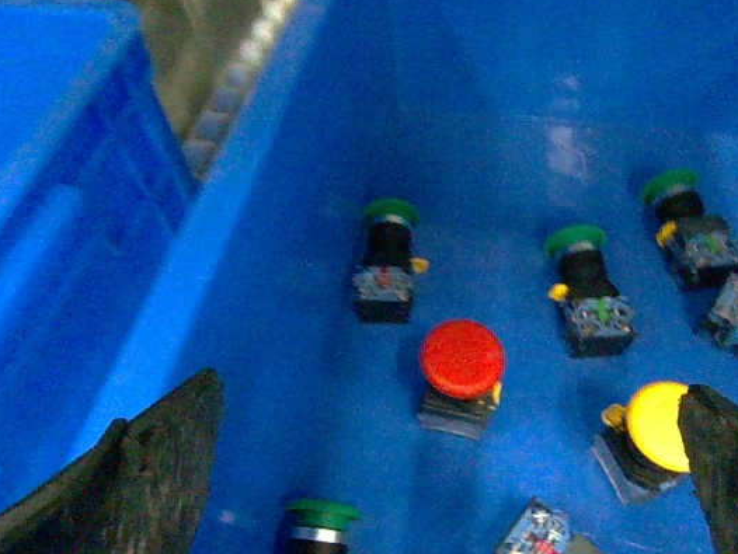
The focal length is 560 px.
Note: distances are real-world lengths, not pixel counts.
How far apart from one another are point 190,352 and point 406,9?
0.34 meters

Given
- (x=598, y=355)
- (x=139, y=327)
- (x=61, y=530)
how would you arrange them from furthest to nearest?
1. (x=598, y=355)
2. (x=139, y=327)
3. (x=61, y=530)

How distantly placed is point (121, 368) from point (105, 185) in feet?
0.51

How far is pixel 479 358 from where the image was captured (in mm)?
275

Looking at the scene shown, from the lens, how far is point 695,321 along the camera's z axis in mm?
338

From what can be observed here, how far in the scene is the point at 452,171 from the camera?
433mm

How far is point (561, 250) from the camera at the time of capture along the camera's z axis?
14.39 inches

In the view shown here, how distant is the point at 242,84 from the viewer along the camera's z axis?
0.53m

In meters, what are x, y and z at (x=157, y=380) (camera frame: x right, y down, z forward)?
(-0.056, 0.028, 0.153)

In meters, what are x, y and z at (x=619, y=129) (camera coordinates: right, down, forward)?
(0.206, -0.121, 0.449)

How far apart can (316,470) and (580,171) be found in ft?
0.96

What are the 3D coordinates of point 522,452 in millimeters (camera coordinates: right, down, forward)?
(83, 95, 300)

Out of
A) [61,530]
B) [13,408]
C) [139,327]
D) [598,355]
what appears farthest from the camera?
[598,355]

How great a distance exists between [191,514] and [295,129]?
0.18 meters

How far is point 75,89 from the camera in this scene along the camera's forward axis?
0.26 m

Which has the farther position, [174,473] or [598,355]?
[598,355]

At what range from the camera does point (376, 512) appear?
11.32 inches

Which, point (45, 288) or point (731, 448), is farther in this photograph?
point (45, 288)

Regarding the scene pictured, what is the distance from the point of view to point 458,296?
36.5cm

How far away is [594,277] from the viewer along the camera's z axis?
13.18 inches

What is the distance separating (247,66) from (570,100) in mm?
310

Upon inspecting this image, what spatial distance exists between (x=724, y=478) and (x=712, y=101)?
1.395 feet

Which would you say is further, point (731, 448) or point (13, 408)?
point (13, 408)
